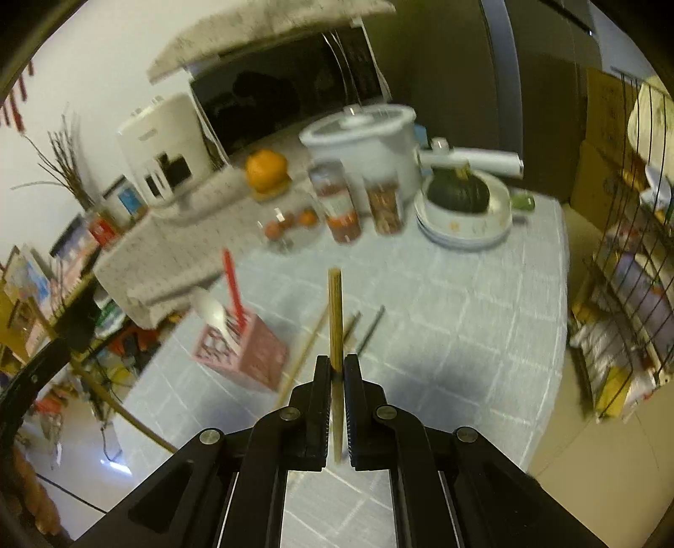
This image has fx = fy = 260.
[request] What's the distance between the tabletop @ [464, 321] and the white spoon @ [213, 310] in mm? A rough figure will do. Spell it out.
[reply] three hundred sixteen millimetres
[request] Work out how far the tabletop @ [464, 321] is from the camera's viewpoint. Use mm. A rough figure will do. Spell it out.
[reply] three hundred nine millimetres
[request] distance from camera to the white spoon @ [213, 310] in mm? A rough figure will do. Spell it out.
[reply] two hundred eighty-nine millimetres
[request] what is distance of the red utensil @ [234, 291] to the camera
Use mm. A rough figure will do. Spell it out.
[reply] two hundred seventy-four millimetres
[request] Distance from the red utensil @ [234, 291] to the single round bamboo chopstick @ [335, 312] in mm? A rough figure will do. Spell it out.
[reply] one hundred eighty-eight millimetres
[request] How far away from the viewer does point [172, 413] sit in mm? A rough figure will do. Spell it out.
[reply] three hundred thirty-six millimetres
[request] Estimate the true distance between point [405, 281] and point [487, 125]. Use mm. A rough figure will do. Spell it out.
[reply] five hundred seventeen millimetres
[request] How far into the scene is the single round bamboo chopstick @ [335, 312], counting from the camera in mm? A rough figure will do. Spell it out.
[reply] one hundred twenty-five millimetres
